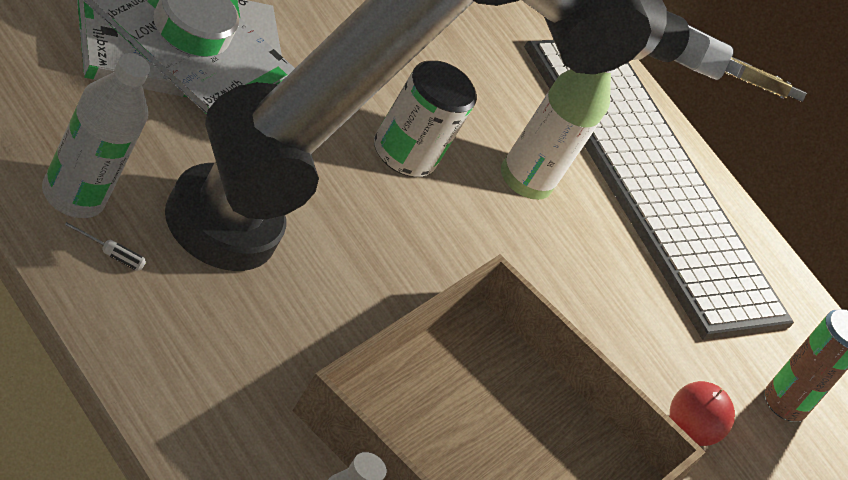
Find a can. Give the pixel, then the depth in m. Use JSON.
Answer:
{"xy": [811, 369], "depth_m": 2.394}

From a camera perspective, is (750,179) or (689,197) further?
(750,179)

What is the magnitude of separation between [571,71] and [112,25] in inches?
18.94

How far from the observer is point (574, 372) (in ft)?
7.646

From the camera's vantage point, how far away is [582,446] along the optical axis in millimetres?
2289

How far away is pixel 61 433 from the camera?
325.0 cm

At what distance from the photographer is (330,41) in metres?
2.125

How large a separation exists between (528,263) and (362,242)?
195mm

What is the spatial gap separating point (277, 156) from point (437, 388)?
0.290m

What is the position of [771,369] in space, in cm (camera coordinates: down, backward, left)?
(14.0, -249.4, -37.5)

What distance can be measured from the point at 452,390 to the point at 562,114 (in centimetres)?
34.6

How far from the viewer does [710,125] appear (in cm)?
438.8

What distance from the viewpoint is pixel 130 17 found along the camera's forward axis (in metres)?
2.390

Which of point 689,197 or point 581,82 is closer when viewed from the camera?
point 581,82

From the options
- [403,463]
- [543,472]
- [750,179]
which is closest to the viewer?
[403,463]

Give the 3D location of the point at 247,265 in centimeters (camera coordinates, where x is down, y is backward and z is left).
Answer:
(2.5, -224.7, 17.2)

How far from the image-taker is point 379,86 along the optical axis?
6.998 feet

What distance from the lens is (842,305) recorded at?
419.3 centimetres
